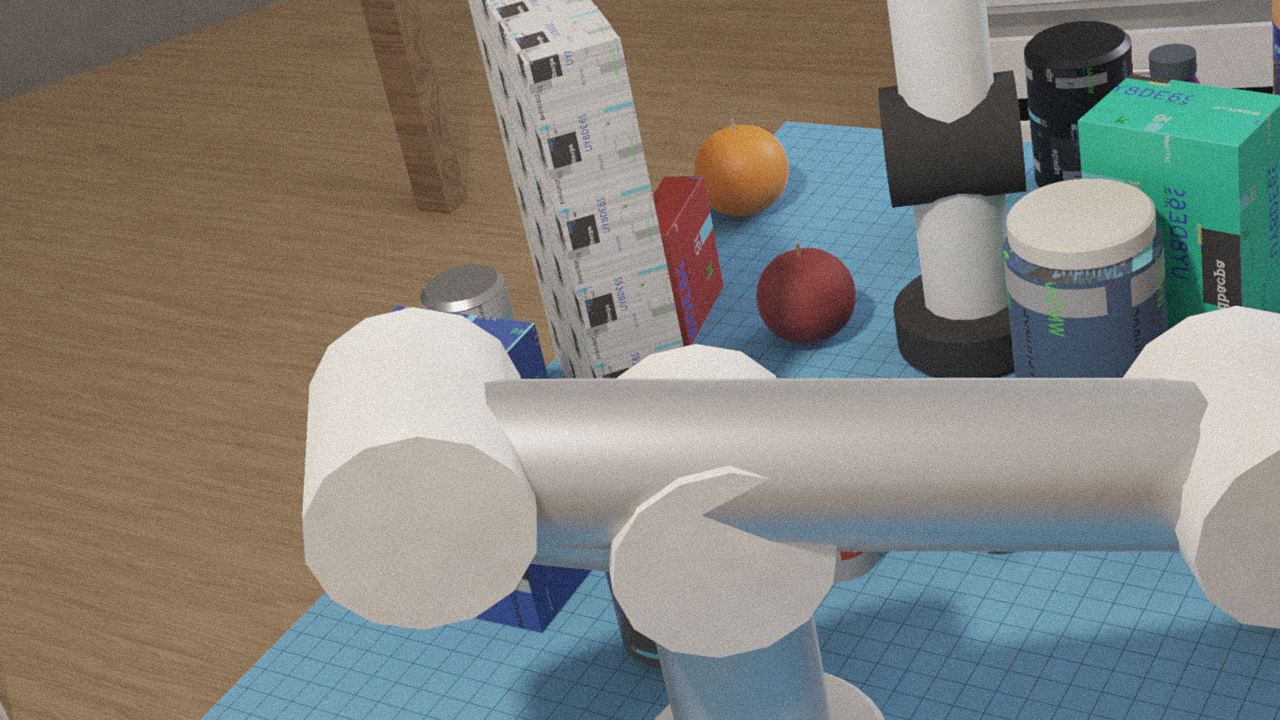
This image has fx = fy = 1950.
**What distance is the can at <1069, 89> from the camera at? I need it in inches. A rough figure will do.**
53 inches.

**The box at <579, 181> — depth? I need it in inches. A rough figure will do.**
42 inches.

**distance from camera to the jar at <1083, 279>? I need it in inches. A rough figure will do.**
42 inches.

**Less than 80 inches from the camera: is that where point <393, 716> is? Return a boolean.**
True

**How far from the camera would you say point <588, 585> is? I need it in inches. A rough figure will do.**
45 inches.

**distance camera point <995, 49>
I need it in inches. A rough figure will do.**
119 inches.

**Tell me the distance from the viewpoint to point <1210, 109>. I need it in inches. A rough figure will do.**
44 inches.

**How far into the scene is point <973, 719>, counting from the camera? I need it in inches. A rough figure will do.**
39 inches.

